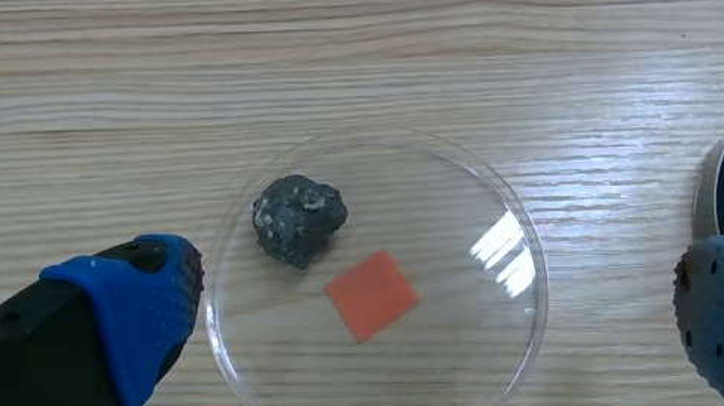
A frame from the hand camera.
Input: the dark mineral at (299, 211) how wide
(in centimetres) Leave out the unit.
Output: 2.2
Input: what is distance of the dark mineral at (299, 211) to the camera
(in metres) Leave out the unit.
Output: 0.153
